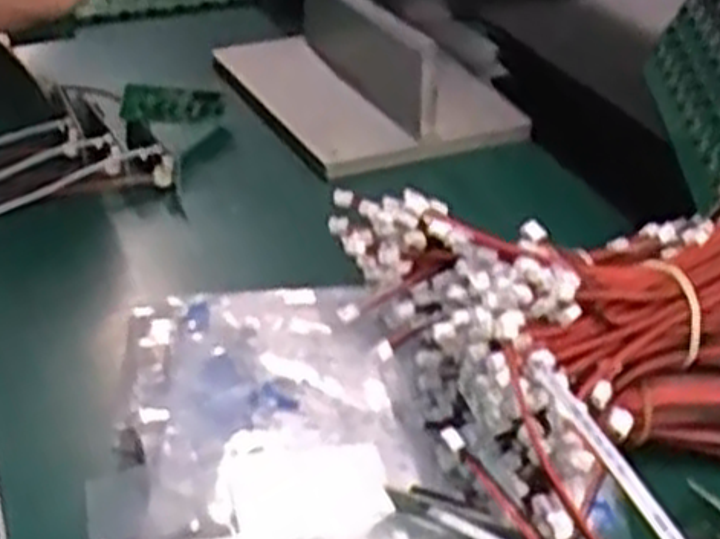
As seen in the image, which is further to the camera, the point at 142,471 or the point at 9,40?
the point at 9,40

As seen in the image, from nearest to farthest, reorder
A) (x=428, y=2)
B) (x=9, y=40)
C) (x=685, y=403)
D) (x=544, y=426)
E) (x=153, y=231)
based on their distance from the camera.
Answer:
(x=544, y=426) < (x=685, y=403) < (x=153, y=231) < (x=9, y=40) < (x=428, y=2)

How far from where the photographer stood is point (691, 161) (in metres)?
0.502

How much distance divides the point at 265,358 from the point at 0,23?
335mm

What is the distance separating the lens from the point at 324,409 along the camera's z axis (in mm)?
421

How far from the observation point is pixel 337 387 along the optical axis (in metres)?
0.434

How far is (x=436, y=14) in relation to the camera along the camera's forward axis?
834mm

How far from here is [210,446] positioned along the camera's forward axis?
0.407 meters

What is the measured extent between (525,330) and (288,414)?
0.316 feet

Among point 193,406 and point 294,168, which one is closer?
point 193,406

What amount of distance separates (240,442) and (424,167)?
25.1 centimetres

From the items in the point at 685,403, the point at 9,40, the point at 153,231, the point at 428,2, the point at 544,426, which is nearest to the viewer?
the point at 544,426

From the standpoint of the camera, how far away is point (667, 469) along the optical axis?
1.382 feet

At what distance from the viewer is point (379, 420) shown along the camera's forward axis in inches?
16.84

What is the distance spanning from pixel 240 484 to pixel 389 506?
51 mm

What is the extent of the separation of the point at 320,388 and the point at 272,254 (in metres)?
0.218

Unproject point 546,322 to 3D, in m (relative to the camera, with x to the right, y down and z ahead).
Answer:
(0.061, 0.017, 0.380)

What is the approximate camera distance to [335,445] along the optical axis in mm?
412

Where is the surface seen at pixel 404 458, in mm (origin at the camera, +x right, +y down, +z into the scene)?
(16, 67, 415)

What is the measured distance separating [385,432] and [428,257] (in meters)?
0.066

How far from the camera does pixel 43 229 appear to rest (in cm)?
57.9

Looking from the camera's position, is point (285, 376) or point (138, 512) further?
point (285, 376)

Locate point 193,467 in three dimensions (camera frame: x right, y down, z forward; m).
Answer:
(-0.058, 0.068, 0.399)
